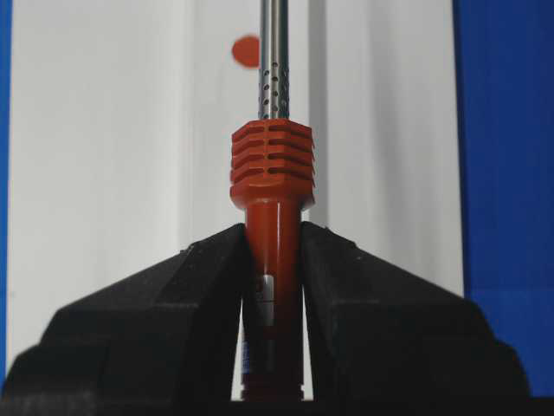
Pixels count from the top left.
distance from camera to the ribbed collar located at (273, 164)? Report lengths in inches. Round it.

Approx. 6 in

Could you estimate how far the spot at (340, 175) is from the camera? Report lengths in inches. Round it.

Approx. 12 in

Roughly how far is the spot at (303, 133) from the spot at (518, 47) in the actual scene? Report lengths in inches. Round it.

Approx. 9 in

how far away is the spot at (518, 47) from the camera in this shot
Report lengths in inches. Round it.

Approx. 12 in

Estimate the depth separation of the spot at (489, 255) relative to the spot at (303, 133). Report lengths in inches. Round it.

Approx. 6 in

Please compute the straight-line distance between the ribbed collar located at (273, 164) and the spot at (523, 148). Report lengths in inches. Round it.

Approx. 8 in

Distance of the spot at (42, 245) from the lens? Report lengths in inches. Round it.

Approx. 11 in

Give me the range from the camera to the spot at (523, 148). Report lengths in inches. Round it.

Approx. 12 in

